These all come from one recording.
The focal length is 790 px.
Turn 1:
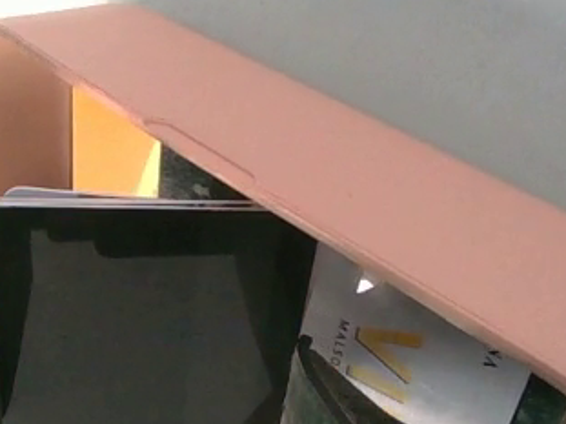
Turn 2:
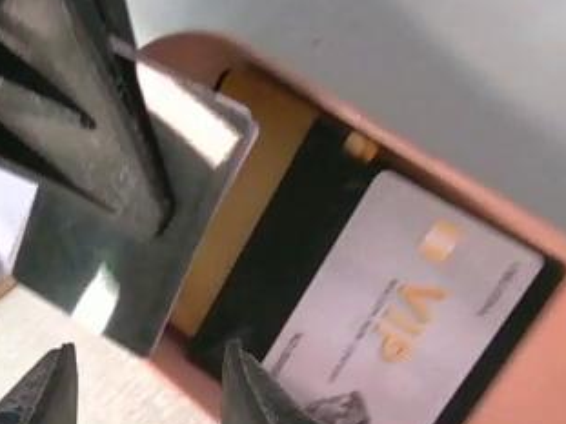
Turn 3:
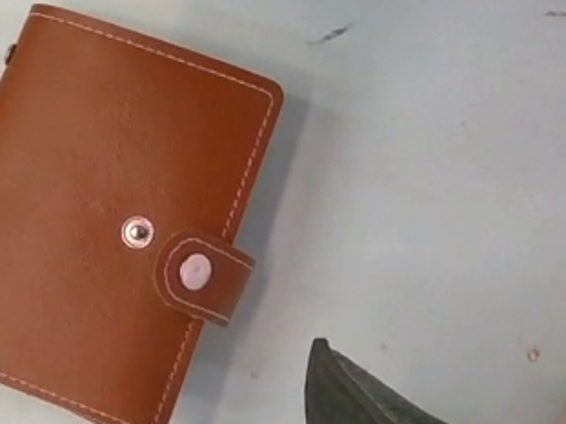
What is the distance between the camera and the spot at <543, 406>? 254mm
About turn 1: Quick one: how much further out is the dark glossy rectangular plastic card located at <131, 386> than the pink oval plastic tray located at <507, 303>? 43mm
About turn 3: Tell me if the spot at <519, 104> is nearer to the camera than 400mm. Yep
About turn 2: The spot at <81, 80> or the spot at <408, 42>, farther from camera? The spot at <408, 42>
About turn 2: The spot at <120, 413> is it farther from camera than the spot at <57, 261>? Yep
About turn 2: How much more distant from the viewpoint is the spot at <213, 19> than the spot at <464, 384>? 53mm
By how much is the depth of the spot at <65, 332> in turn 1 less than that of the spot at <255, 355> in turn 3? 107mm
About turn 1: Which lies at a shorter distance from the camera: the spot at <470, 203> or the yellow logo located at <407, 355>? The spot at <470, 203>
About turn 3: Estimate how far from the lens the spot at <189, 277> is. 203mm
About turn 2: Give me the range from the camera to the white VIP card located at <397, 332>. 247mm
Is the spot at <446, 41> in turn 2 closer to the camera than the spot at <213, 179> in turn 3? Nope
